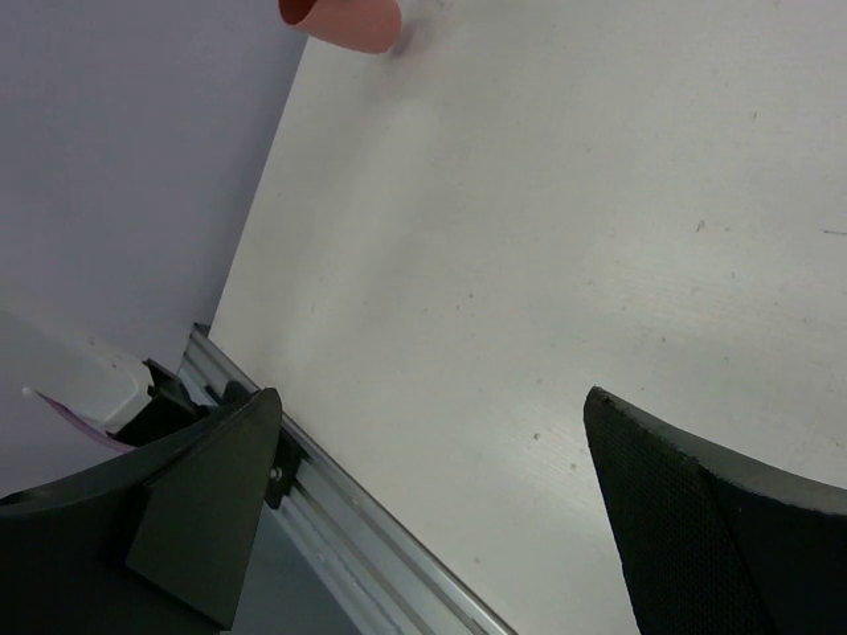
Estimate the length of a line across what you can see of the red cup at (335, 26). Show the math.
Actual size ≈ 11.2 cm
Edge pixels: (293, 26), (401, 26)
Apparent size = 401 - 293 = 108 px
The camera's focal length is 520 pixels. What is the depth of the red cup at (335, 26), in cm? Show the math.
Distance = focal length × actual size / apparent size = 520 × 11.2 / 108 = 53.9 cm
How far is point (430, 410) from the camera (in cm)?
41.2
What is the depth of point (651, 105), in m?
0.327
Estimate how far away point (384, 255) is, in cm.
49.9
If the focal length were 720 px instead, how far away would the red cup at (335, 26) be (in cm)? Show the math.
Distance = focal length × actual size / apparent size = 720 × 11.2 / 108 = 74.7 cm
